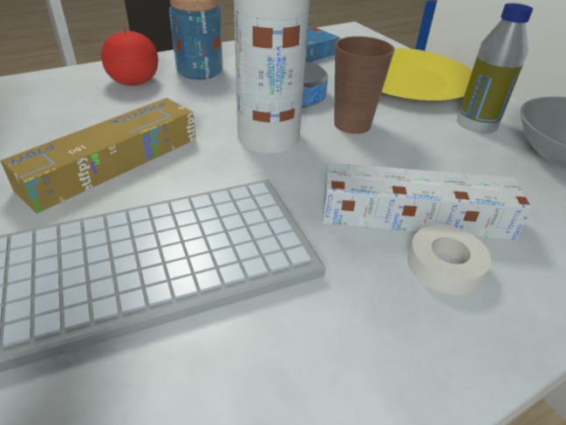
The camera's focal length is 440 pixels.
Measured from the camera, the farther of the box at x=98, y=154 and the jar at x=196, y=32 is the jar.
Of the surface at x=411, y=120 and the surface at x=446, y=208, the more remote from the camera is the surface at x=411, y=120.
The camera is separated from the surface at x=207, y=296 by three hundred thirty-four millimetres.
From the viewpoint of this photo, the surface at x=20, y=174 is four hundred one millimetres away.
The direct distance between the jar at x=196, y=32 and the box at x=98, y=154 works out to two hundred sixty-four millimetres.
